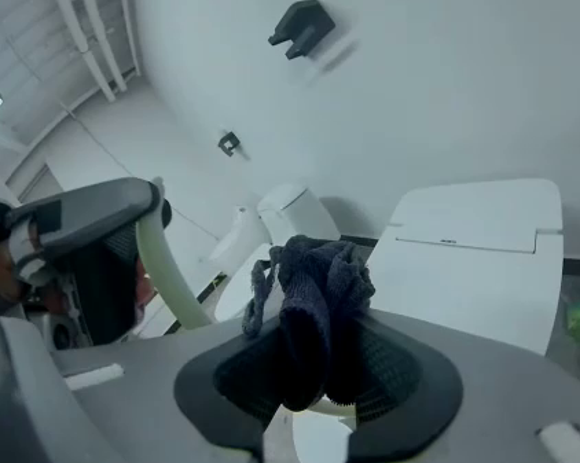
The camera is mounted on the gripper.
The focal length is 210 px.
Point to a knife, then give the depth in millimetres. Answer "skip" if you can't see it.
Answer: skip
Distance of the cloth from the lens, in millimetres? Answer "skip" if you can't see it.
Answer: 96 mm
